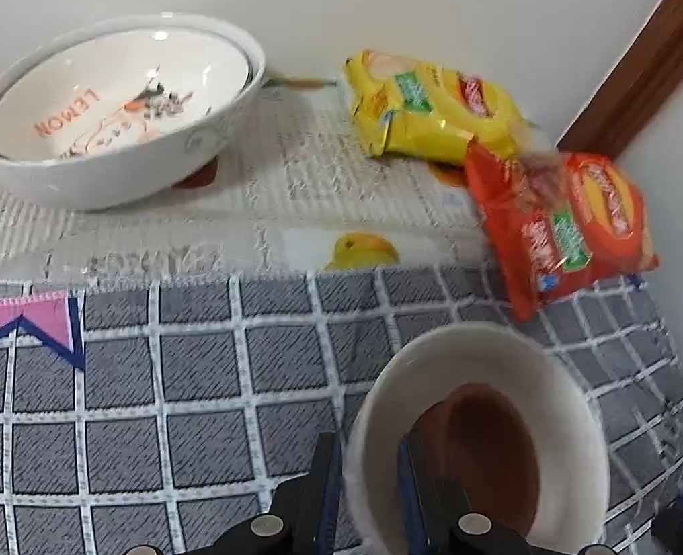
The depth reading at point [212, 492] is 0.154 metres.
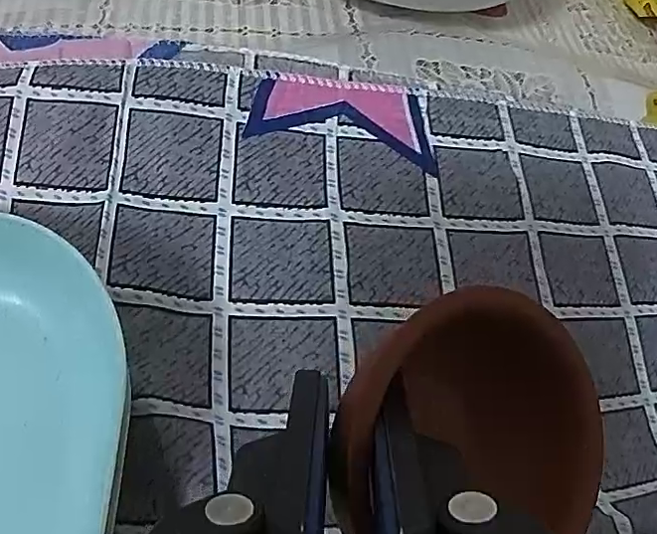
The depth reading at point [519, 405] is 0.129 metres.
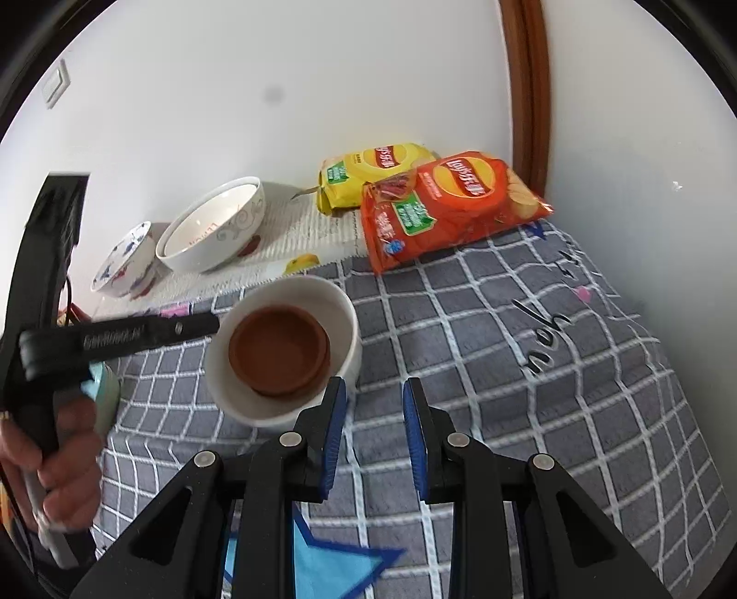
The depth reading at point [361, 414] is 0.190 metres.
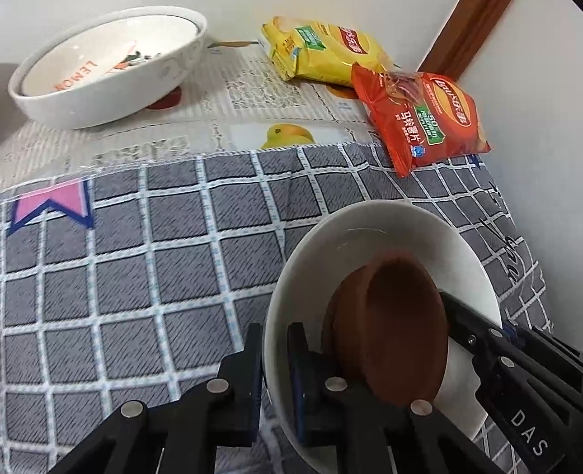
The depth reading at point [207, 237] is 0.170 metres.
